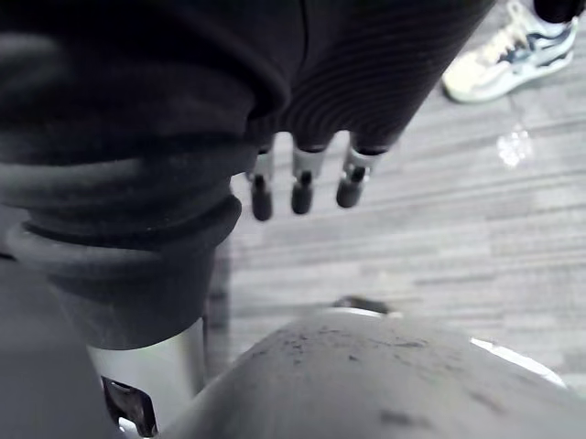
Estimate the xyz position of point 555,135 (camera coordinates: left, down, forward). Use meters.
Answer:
(-0.490, -0.170, 0.496)

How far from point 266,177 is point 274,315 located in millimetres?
507

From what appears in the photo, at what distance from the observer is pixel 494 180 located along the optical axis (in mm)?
515

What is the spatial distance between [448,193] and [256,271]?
1.414ft

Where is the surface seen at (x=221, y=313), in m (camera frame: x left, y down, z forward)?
(0.154, 0.199, 0.654)

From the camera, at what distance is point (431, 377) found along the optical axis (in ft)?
0.39

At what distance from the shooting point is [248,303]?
636 mm

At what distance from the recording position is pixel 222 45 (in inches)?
1.79

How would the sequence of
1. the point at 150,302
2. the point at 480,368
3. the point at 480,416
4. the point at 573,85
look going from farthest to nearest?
the point at 573,85 > the point at 480,368 > the point at 480,416 > the point at 150,302

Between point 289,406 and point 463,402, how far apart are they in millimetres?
70

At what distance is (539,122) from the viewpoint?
509 millimetres

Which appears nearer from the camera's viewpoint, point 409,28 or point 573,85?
point 409,28

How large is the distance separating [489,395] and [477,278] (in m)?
0.46

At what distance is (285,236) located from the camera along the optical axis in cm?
63.3

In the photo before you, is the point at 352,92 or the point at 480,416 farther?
the point at 480,416

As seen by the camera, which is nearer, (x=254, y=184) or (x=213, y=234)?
(x=213, y=234)

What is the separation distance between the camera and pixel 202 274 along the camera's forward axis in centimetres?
7.8

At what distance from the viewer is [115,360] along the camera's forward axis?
77 mm

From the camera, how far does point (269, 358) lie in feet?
0.42

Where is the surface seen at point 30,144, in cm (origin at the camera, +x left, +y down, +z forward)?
(4.3, -1.4, 4.6)

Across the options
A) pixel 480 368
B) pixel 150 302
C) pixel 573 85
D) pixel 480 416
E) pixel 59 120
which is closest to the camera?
pixel 59 120

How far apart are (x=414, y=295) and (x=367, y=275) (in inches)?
3.61

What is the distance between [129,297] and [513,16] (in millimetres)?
708
